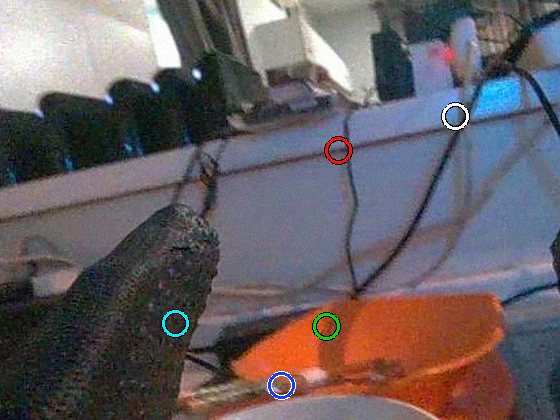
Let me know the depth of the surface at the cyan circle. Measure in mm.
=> 85 mm.
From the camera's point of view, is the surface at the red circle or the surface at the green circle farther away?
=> The surface at the red circle.
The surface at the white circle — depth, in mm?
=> 517 mm.
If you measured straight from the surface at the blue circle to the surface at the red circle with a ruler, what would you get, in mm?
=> 292 mm.
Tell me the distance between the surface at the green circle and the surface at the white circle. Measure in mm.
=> 236 mm.
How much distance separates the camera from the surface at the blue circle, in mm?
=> 325 mm.
